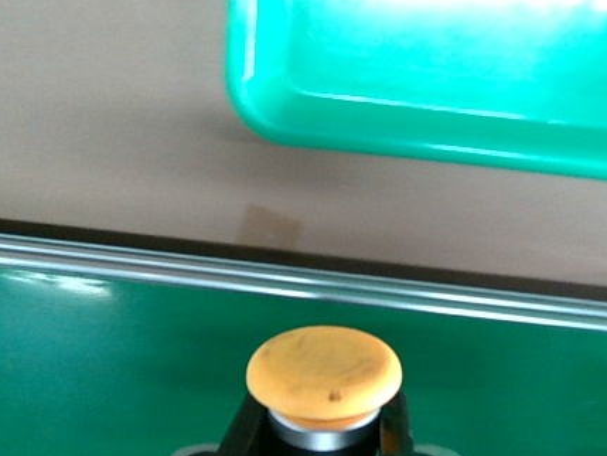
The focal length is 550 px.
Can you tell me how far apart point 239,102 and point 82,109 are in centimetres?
8.8

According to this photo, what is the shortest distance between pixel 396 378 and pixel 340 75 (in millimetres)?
160

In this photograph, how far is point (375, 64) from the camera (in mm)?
249

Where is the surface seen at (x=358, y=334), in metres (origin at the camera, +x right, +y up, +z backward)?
(0.015, -0.029, -0.150)

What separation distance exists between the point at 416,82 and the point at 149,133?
13.1 cm

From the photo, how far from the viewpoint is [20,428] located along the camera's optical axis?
247 mm

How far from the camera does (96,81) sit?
0.891 ft

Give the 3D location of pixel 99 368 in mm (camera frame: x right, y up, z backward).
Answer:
(-82, -57, -233)

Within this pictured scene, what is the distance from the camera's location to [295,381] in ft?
0.43

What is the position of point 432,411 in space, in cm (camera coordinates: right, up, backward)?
(5.3, -7.5, -21.9)

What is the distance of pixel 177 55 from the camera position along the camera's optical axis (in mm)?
262

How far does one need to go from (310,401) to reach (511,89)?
183mm

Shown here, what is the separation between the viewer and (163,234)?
11.39 inches

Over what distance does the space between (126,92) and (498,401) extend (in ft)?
0.72

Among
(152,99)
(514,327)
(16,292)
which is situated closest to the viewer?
(514,327)

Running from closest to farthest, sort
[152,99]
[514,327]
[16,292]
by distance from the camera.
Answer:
[514,327], [16,292], [152,99]

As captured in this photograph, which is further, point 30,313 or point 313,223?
point 313,223

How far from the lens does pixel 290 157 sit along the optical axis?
26.8cm

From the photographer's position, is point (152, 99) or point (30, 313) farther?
point (152, 99)

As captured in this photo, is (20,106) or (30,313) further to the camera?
(20,106)

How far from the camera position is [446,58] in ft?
0.80

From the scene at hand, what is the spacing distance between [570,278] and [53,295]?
23.6 centimetres

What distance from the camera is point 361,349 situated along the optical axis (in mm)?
144
